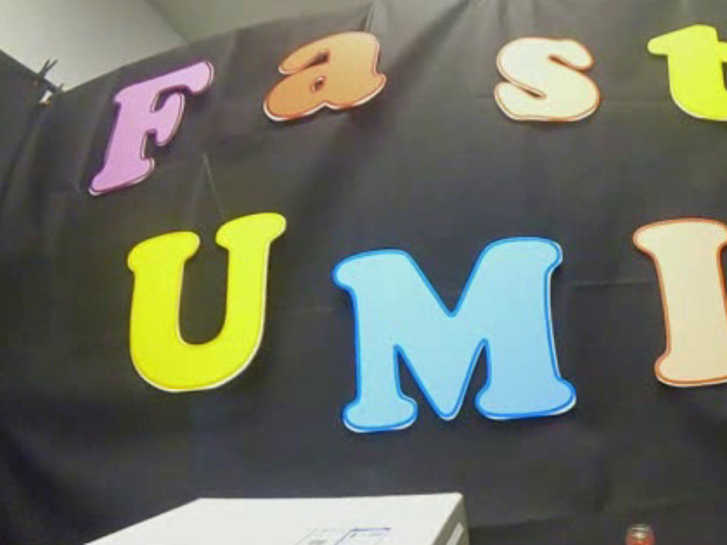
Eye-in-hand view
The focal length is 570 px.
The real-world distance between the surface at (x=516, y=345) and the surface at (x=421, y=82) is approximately 571 mm.
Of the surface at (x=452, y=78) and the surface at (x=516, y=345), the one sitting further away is the surface at (x=452, y=78).
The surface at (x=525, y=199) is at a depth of 849 mm.
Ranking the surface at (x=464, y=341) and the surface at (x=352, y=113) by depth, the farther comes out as the surface at (x=352, y=113).
